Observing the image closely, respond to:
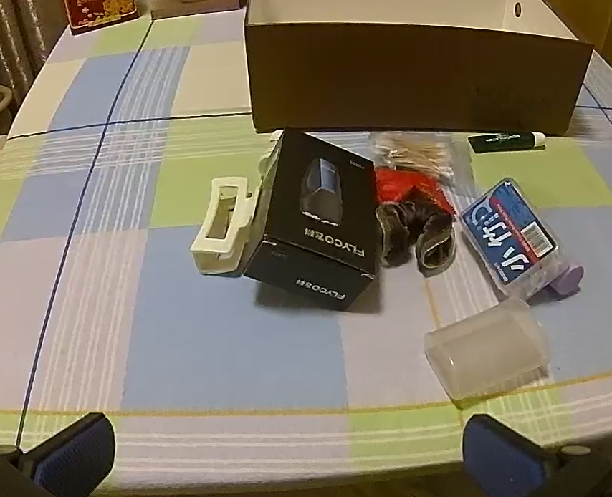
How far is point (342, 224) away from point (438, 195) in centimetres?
11.7

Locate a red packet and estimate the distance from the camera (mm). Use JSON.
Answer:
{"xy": [408, 185], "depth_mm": 426}

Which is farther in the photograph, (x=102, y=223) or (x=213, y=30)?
(x=213, y=30)

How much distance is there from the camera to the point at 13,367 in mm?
344

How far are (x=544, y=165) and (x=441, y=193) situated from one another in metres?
0.139

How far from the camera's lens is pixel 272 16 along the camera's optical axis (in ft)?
2.228

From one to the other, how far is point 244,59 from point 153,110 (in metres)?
0.145

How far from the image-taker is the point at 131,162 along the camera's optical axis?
50.8 centimetres

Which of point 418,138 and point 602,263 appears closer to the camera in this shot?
point 602,263

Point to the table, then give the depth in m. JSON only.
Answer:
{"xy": [85, 335], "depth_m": 0.365}

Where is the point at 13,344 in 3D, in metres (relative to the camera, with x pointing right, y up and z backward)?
(-0.221, -0.070, -0.357)

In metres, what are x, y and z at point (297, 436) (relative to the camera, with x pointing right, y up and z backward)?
(-0.005, -0.115, -0.314)

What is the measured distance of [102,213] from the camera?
1.505 ft

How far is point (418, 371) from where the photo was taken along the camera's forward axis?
0.344 meters

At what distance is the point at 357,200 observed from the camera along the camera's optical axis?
393 millimetres

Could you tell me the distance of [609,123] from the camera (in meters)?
0.561

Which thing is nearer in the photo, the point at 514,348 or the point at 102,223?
the point at 514,348

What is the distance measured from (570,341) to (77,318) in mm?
371

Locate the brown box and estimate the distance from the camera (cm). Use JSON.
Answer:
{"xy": [415, 70], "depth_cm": 48.3}

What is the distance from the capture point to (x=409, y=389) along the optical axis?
33.5 centimetres
